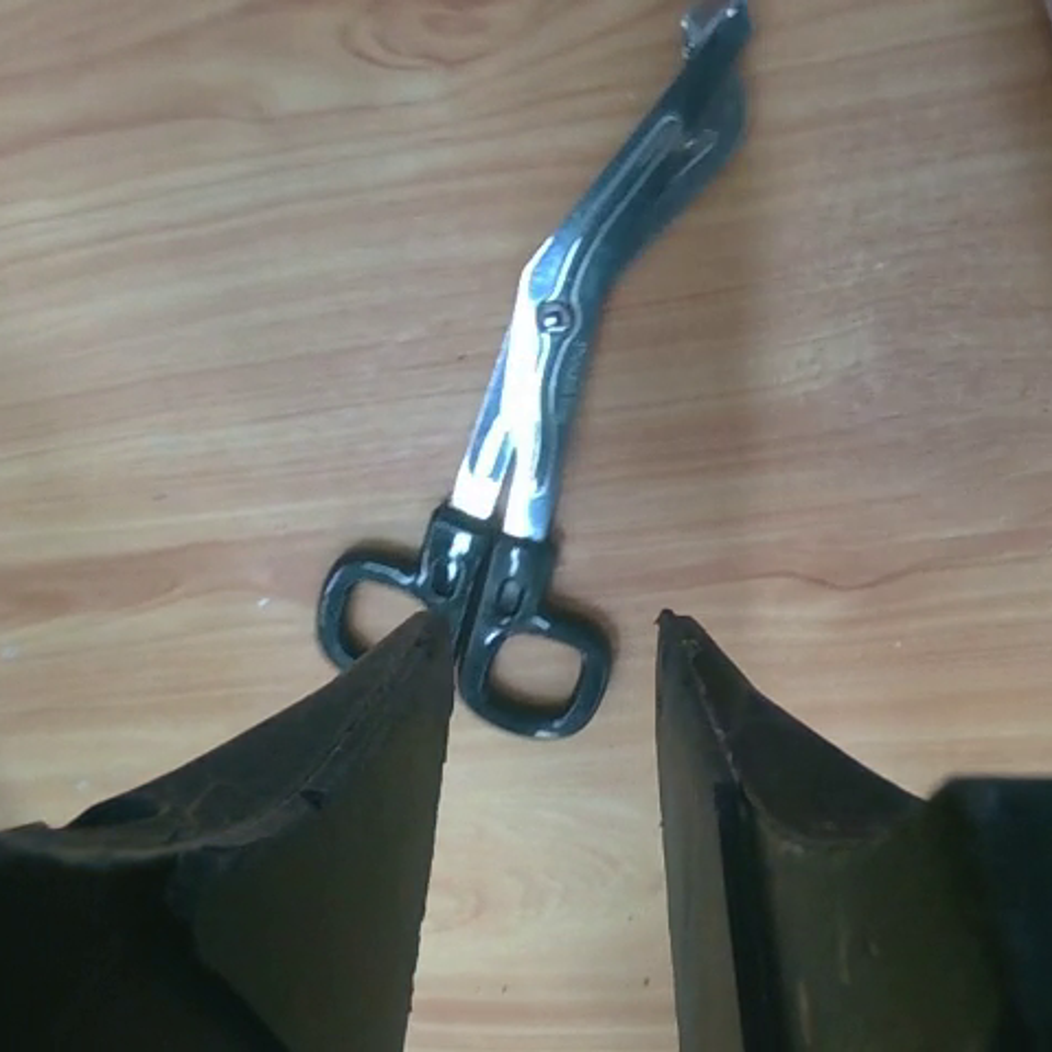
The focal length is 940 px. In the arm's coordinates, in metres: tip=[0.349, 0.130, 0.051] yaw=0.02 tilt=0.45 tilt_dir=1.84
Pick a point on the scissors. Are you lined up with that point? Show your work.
Scissors: pixel (476, 575)
Going straight down, the gripper lands at: (576, 525)
Error right in the picture: about -0.020 m
Error up in the picture: about -0.011 m
Picture right, in the arm's axes = (cos(yaw), sin(yaw)) = (cos(0.02), sin(0.02)) = (1.000, 0.020)
Picture up, in the arm's axes = (-sin(yaw), cos(yaw)) = (-0.020, 1.000)
Move = error right * picture right + error up * picture up = -0.020 * (1.000, 0.020) + (-0.011) * (-0.020, 1.000) = (-0.020, -0.011) m
New position = tip + move = (0.349, 0.130) + (-0.020, -0.011) = (0.329, 0.119) m
Length of the move = sqrt((-0.020)^2 + (-0.011)^2) = 0.023 m
Lined up (within 0.02 m)? 0.023 >= 0.02, so no
